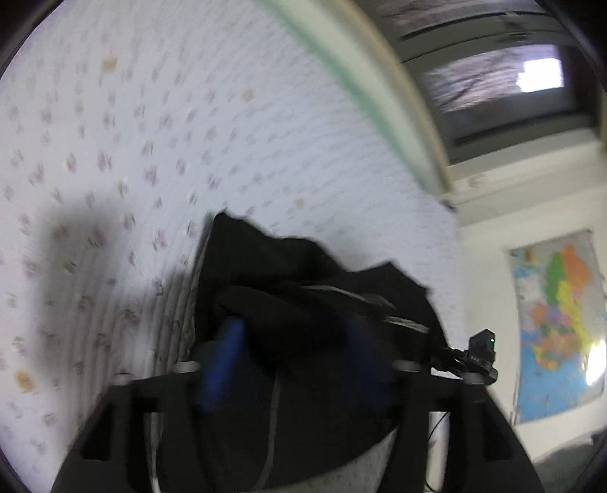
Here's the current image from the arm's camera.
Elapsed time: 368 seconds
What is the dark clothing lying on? A bed with a flowered cover
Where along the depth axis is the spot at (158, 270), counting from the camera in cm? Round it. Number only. 17
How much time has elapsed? The elapsed time is 368 seconds.
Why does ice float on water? Ice floats because it is less dense than liquid water.
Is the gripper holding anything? The gripper doesn't clearly appear to be holding anything, though dark fabric lies just beyond it.
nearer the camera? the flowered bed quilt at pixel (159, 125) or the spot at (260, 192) flowered bed quilt at pixel (159, 125)
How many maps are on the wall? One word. One
